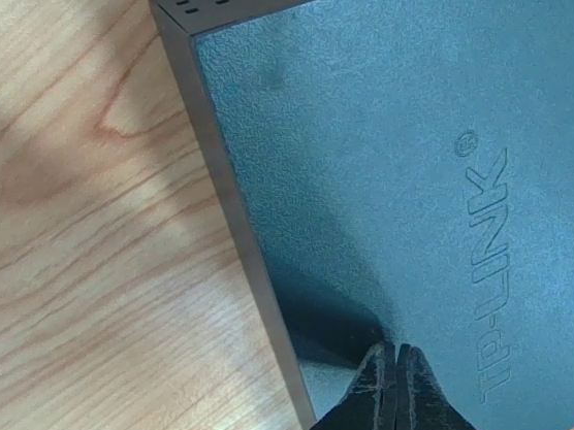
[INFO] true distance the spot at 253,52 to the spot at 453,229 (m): 0.058
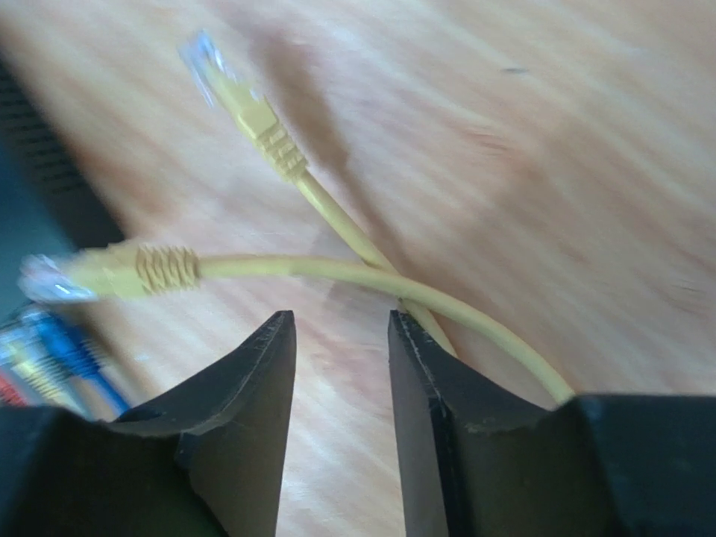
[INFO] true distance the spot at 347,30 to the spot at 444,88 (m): 0.031
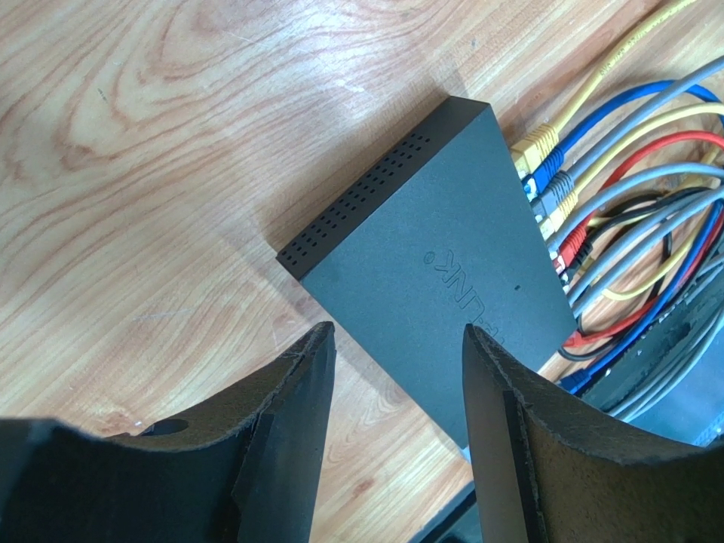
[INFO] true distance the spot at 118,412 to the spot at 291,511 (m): 0.140
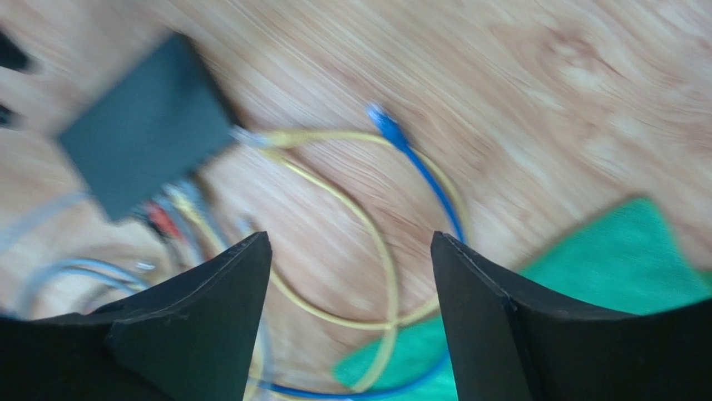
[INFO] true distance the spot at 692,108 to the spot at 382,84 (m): 0.216
